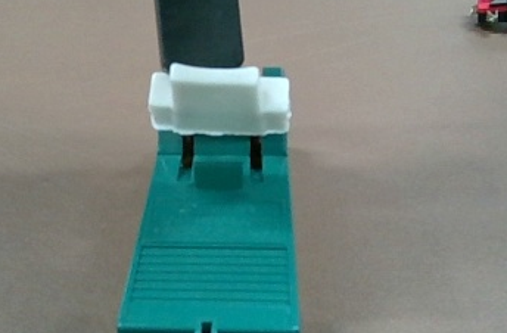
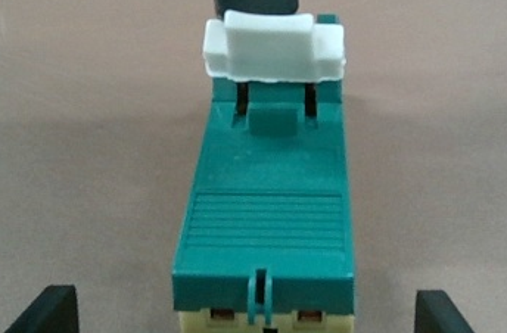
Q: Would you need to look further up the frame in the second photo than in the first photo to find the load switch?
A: yes
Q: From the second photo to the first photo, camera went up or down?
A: up
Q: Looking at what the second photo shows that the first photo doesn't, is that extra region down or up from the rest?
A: down
